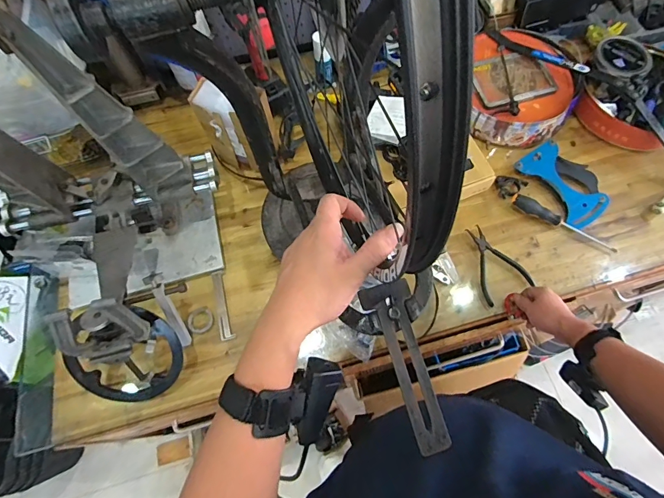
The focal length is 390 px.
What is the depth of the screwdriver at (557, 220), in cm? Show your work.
Edge pixels: (511, 200), (617, 249)
Real span parallel to the image plane ≈ 24.0 cm
Span in the image = sqrt((617 - 511)^2 + (249 - 200)^2) = 117 px
Distance from the camera = focal length * real span / span in the image = 390 * 24.0 / 117 = 80.0 cm
